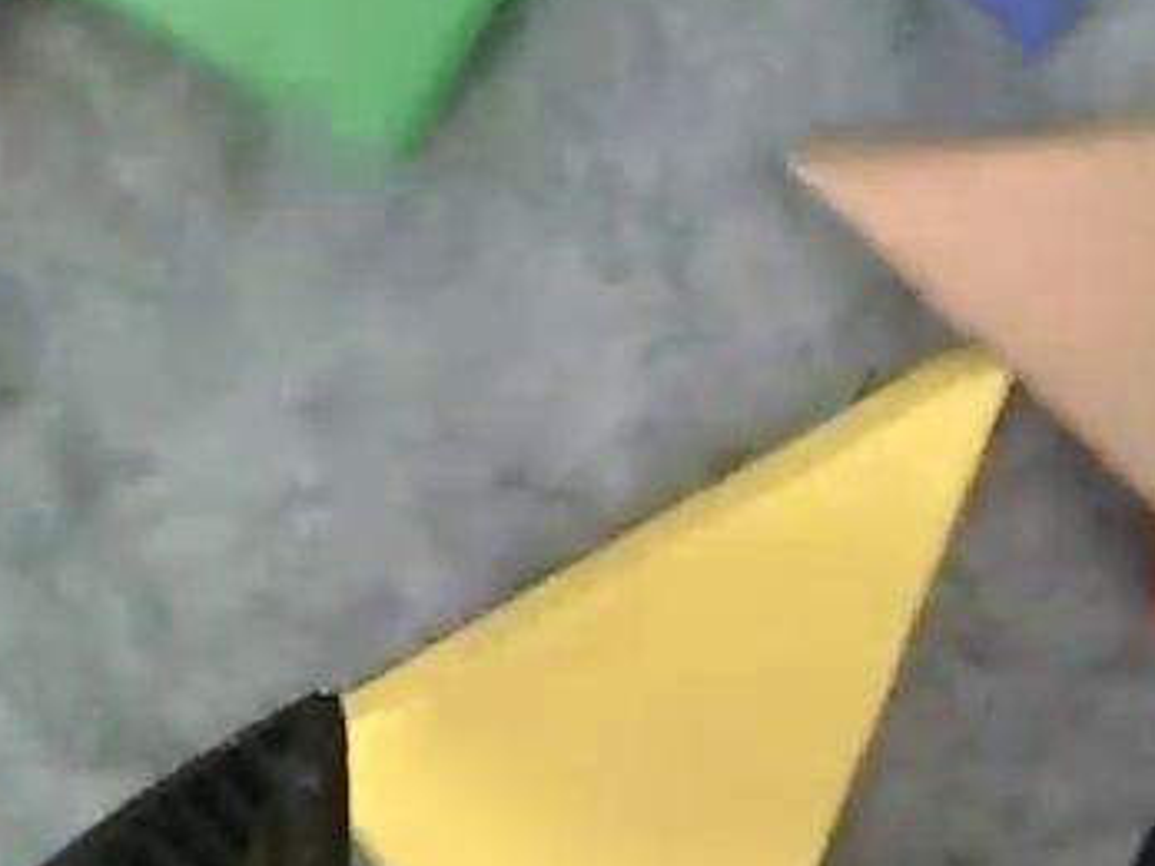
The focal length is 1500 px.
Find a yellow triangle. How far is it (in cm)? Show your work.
Location: (605, 774)
Endpoints: (442, 644), (841, 800)
Apparent span = √((841 − 442)² + (800 − 644)²) = 428 px
Real span ≈ 4.0 cm
Distance = focal length × real span / apparent span = 1500 × 4.0 / 428 = 14.0 cm
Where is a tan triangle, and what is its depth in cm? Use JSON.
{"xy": [1090, 257], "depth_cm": 12.2}
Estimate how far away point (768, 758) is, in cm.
13.9
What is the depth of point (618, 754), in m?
0.139
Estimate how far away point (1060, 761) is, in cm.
15.0
